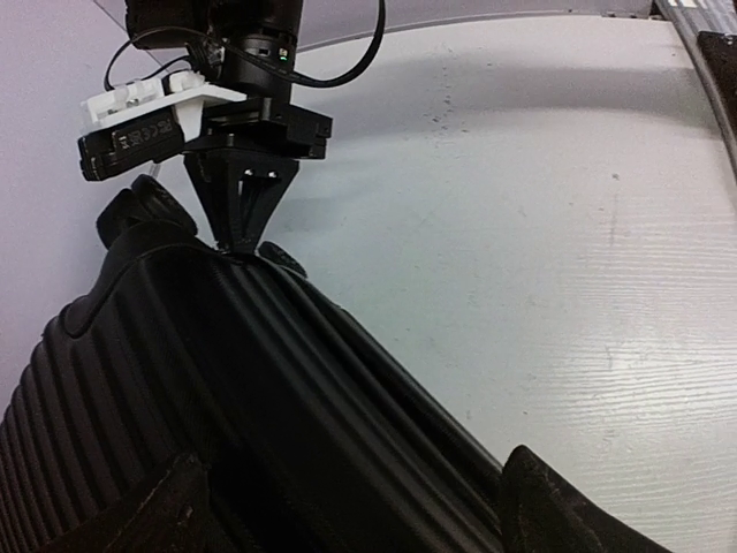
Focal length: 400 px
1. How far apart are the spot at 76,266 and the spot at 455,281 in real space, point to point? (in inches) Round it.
19 inches.
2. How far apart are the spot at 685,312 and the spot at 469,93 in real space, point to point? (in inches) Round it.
11 inches.
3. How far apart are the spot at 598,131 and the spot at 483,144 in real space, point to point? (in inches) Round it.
4 inches.
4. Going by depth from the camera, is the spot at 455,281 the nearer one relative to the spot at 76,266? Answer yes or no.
Yes.
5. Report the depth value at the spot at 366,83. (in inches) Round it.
16 inches.
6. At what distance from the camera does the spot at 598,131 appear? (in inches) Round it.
12 inches.
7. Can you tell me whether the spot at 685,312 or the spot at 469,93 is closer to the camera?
The spot at 685,312.
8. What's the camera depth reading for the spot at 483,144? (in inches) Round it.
13 inches.
